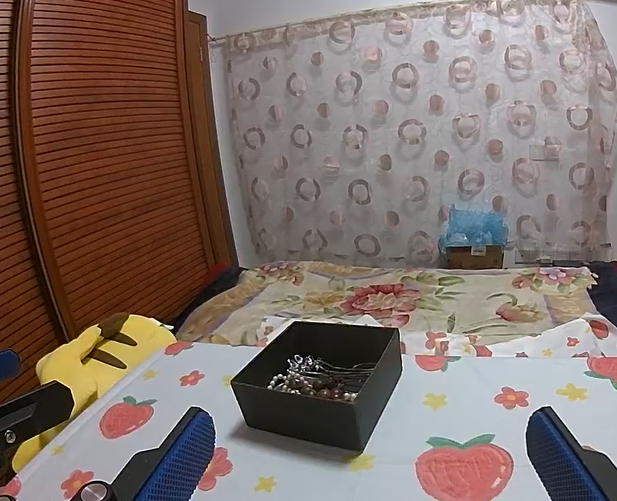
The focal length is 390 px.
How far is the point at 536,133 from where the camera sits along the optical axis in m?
1.744

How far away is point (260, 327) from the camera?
1164mm

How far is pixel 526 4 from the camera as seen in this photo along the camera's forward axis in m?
1.547

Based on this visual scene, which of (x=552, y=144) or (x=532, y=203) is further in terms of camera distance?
(x=532, y=203)

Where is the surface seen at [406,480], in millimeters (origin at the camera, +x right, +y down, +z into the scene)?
(72, 178, 254)

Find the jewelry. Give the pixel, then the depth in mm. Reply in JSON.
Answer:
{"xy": [320, 380], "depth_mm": 380}

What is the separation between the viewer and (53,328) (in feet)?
2.856

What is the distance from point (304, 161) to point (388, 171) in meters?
0.506

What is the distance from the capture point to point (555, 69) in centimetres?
159.4

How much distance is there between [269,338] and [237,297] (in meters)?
0.404

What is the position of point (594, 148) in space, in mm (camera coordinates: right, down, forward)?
(1486, -619, 1599)

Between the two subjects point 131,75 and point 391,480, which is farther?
point 131,75

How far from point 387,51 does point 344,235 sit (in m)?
1.130

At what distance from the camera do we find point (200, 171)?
1.474 metres

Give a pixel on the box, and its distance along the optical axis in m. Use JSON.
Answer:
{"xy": [311, 415], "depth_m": 0.306}

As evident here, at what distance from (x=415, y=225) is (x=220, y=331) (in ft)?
4.632

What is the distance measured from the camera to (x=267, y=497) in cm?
26.3

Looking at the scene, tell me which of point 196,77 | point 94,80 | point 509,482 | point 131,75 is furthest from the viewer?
point 196,77

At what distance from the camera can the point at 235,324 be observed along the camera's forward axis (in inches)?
45.70
